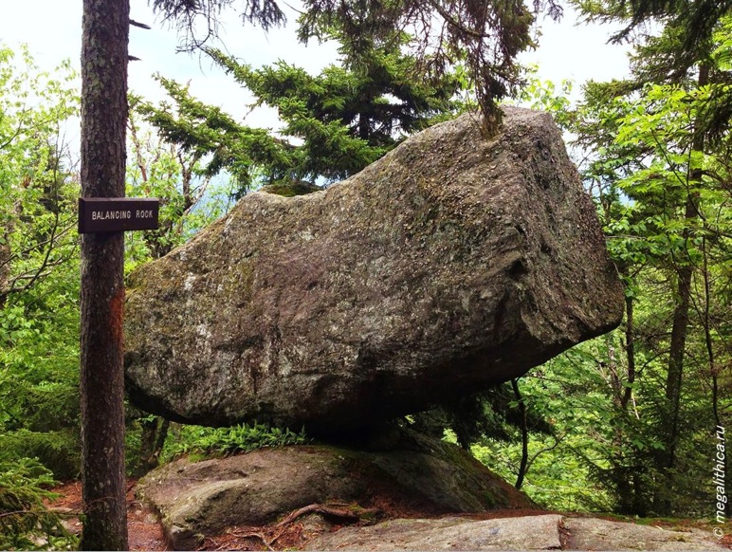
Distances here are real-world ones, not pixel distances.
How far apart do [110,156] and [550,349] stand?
17.3 feet

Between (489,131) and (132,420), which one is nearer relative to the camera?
(489,131)

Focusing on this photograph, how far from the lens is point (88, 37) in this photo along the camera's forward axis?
5.09 metres

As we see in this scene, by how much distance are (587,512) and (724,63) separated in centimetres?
638

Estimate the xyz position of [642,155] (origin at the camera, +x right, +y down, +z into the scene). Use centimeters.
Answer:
(558, -244, 1061)

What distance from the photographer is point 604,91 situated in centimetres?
1145

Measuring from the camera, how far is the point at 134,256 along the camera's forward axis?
12203mm

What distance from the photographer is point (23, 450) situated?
8.64 meters

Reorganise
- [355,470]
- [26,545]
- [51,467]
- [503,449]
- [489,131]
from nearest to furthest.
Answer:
[26,545] < [489,131] < [355,470] < [51,467] < [503,449]

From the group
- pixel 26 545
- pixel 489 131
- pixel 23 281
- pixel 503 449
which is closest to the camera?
pixel 26 545

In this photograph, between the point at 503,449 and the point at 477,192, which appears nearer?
the point at 477,192

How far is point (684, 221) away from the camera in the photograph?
737cm

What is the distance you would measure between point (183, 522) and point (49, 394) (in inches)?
189

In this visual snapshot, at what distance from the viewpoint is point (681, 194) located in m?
9.87

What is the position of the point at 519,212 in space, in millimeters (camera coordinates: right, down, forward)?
(1794, -739, 6152)

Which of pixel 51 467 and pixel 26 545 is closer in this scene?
pixel 26 545

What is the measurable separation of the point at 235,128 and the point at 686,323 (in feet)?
33.9

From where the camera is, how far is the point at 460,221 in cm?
649

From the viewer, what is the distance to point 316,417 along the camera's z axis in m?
7.77

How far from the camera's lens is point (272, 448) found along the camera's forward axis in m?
7.73

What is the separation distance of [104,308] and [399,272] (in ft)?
11.4

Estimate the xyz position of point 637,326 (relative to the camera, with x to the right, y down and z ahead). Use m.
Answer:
(6.39, 1.19, 12.35)

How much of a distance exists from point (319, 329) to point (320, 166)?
16.0ft
